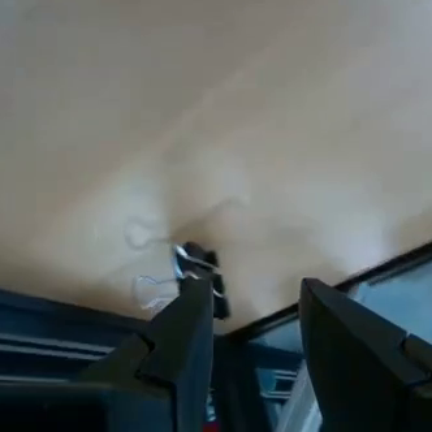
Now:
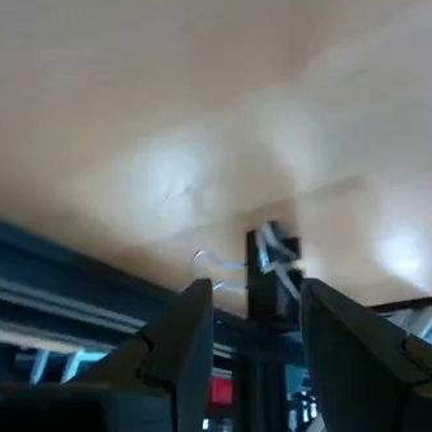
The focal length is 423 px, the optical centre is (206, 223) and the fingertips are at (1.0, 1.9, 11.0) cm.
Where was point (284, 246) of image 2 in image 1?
[202, 260]
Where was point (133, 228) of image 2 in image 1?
[86, 270]
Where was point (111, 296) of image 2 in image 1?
[78, 329]
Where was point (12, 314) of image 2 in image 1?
[5, 362]
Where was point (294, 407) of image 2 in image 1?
[270, 404]
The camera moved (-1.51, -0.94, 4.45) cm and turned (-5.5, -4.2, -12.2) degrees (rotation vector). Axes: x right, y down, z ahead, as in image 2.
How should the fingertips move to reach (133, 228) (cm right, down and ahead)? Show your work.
In image 1: (86, 270)
Lens distortion: small
Corrected for the turn = (86, 270) rotated by (5.5, 4.2, 12.2) degrees = (116, 206)
Parallax in y = 206 - 228 = -22 px
Pixels from centre = 206 - 223 = -17 px
Depth = (focal length · move down - pixels from centre · move ahead) / parallax = (423 · (-0.94) - (-17) · 4.45) / (-22) = (-397.62 - (-75.65)) / (-22) = -321.97 / (-22) = 14.6 cm
Right of the camera = (x - centre x) · depth / focal length = (133 - 206) · 14.6 / 423 = -2.5 cm
Down from the camera = (y - centre y) · depth / focal length = (228 - 223) · 14.6 / 423 = 0.2 cm
From the fingertips = (right, down, depth) - fingertips = (-2.5, 0.2, 14.6) - (1.0, 1.9, 11.0) = (-3.5, -1.7, 3.6) cm
Between the fingers? no
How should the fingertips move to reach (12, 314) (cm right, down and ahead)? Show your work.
In image 1: (5, 362)
Lens distortion: small
Corrected for the turn = (5, 362) rotated by (5.5, 4.2, 12.2) degrees = (26, 275)
Parallax in y = 275 - 314 = -39 px
Pixels from centre = 275 - 223 = 52 px
Depth = (focal length · move down - pixels from centre · move ahead) / parallax = (423 · (-0.94) - 52 · 4.45) / (-39) = (-397.62 - 231.4) / (-39) = -629.02 / (-39) = 16.1 cm
Right of the camera = (x - centre x) · depth / focal length = (12 - 206) · 16.1 / 423 = -7.4 cm
Down from the camera = (y - centre y) · depth / focal length = (314 - 223) · 16.1 / 423 = 3.5 cm
From the fingertips = (right, down, depth) - fingertips = (-7.4, 3.5, 16.1) - (1.0, 1.9, 11.0) = (-8.4, 1.6, 5.1) cm
Between the fingers? no
